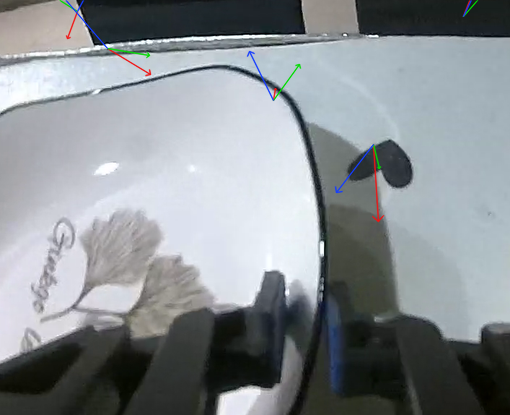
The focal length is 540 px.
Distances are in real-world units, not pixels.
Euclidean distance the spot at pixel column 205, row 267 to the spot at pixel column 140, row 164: 6.3 cm.
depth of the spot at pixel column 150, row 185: 23.3 cm.
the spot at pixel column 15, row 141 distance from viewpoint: 23.8 cm.
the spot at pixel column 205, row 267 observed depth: 20.3 cm.
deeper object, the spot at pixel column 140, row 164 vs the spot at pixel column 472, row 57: The spot at pixel column 472, row 57.
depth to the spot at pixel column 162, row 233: 22.0 cm.
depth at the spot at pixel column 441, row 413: 6.3 cm.
